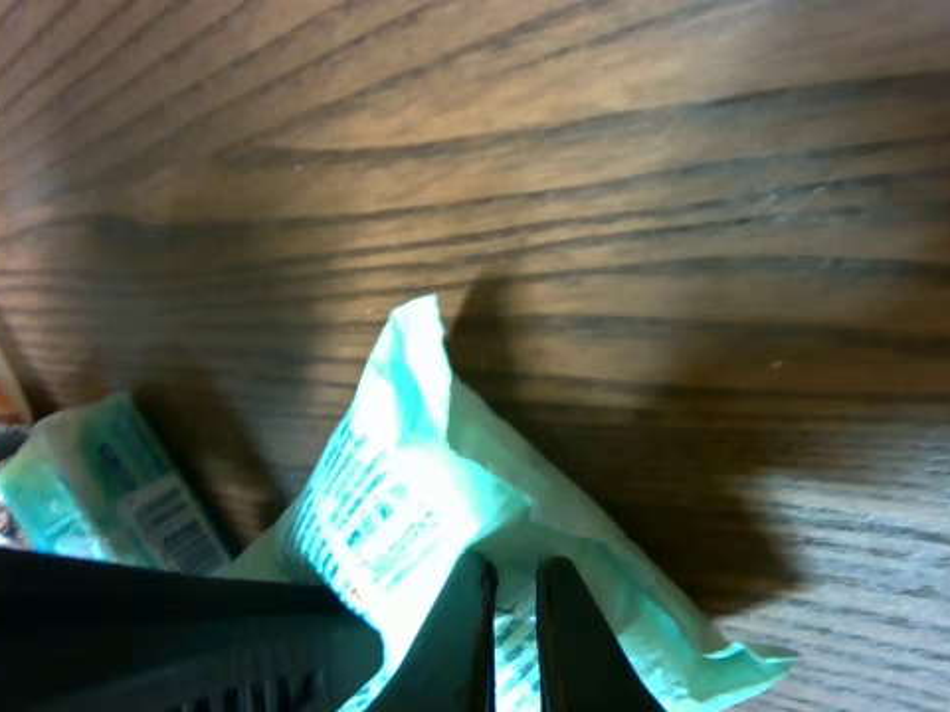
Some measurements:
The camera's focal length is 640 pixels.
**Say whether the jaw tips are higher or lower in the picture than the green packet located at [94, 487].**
Lower.

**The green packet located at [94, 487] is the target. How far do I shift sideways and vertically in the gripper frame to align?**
Left 11.5 cm and down 2.9 cm.

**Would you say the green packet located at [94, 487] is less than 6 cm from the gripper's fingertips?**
No.

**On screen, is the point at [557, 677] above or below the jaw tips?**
Below.

